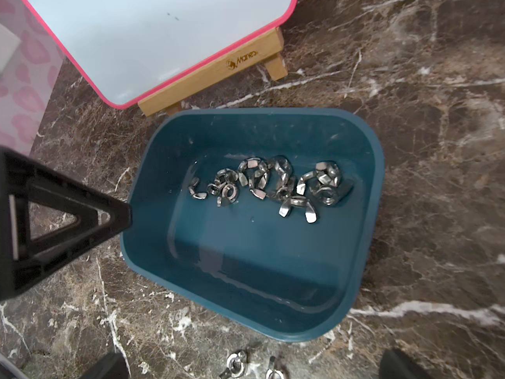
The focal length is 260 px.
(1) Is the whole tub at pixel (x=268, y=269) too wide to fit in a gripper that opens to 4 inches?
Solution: yep
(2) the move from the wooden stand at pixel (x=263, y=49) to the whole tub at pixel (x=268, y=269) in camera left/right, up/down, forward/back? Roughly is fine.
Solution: 0 inches to the right; 8 inches down; 0 inches back
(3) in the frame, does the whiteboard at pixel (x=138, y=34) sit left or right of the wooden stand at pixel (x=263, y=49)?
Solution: left
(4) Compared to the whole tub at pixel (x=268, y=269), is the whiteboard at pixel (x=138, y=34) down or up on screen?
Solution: up
